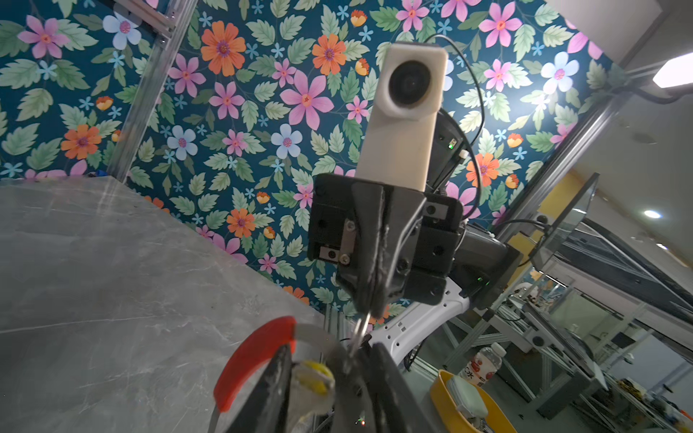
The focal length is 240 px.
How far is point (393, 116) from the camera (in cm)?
13.7
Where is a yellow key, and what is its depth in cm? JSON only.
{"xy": [314, 374], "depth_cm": 7.8}
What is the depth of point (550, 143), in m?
0.651
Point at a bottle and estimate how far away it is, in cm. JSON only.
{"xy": [484, 365], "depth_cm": 80.0}
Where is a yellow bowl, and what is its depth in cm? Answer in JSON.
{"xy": [450, 408], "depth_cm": 61.9}
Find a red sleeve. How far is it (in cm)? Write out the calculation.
Position in the image: (255, 359)
Edge pixels: (214, 395), (296, 322)
Size in pixels = √((296 - 214)² + (395 - 322)²) = 110 px
True size ≈ 4.8 cm
Distance from the camera = focal length × true size / size in pixels = 240 × 4.8 / 110 = 10.5 cm
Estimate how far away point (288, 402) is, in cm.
6.7
